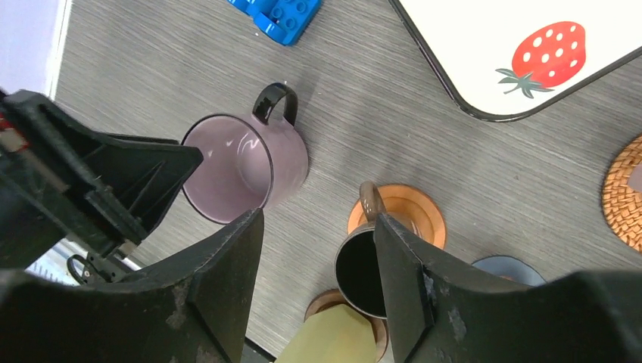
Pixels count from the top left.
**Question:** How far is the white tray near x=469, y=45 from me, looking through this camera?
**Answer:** Looks like 262 mm.

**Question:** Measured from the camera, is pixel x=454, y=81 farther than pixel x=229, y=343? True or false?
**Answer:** True.

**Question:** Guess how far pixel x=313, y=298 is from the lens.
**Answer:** Close to 351 mm.

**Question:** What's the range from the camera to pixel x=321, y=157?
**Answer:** The camera is 321 mm from pixel x=321, y=157.

